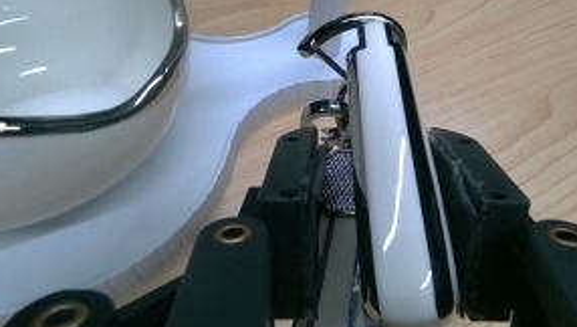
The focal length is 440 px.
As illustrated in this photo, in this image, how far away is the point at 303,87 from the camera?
23.7cm

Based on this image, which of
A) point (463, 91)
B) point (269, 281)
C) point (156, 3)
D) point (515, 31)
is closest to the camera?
point (269, 281)

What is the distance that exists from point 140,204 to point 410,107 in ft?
0.45

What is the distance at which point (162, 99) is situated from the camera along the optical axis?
157mm

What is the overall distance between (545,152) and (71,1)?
0.815 ft

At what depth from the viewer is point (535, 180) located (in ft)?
0.72

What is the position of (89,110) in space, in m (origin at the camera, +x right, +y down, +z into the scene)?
(-0.093, -0.026, 0.216)

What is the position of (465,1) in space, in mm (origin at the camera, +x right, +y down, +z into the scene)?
(128, -118, 300)

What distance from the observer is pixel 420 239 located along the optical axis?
0.08 meters

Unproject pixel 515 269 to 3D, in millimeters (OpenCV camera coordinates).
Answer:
(40, 19, 74)

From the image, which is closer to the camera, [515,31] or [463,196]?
[463,196]

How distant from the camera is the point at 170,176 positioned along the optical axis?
7.91 inches

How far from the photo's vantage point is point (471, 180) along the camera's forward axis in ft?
0.26

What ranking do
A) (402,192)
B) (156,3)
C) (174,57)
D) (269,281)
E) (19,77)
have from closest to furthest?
1. (269,281)
2. (402,192)
3. (174,57)
4. (156,3)
5. (19,77)

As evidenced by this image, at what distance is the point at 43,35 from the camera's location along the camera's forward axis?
205 millimetres

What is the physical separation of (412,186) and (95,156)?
0.345 ft

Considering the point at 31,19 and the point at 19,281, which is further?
the point at 31,19

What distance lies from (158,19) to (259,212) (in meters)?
0.14

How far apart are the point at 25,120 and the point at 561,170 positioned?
23.9 cm

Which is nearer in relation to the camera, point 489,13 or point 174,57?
point 174,57

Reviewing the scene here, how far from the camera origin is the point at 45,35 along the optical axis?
0.674ft

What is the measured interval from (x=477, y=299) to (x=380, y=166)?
0.099 feet

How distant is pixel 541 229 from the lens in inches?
2.71
